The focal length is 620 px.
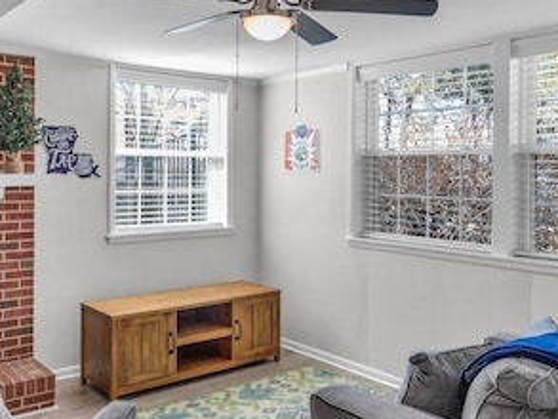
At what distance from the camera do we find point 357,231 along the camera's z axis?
4608mm

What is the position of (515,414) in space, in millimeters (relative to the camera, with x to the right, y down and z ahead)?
(715, 626, 1970)

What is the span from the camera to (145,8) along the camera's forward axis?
2985mm

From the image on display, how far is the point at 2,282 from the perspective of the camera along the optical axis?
384cm

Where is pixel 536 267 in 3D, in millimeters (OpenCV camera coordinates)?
(1431, 325, 3619)

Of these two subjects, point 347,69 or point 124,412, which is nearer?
point 124,412

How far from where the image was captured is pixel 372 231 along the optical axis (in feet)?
15.2

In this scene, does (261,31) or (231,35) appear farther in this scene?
(231,35)

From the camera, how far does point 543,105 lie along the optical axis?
12.0 ft

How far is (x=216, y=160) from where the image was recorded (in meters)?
5.09

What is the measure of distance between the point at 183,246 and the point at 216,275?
0.40 metres

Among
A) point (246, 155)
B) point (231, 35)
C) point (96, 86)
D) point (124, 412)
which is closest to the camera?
point (124, 412)

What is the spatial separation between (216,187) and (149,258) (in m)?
0.86

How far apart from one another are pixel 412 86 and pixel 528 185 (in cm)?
105

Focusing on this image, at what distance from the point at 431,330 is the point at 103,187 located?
244 centimetres

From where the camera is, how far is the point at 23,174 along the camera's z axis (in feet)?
12.2

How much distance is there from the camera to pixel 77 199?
423 centimetres

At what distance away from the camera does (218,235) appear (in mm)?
5067

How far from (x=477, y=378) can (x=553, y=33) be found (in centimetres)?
223

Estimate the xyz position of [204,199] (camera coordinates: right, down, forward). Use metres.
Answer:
(-0.63, -0.09, 5.09)

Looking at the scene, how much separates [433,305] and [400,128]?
48.4 inches

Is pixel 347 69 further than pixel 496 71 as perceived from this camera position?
Yes

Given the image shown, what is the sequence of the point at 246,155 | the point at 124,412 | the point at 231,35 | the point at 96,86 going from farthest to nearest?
1. the point at 246,155
2. the point at 96,86
3. the point at 231,35
4. the point at 124,412
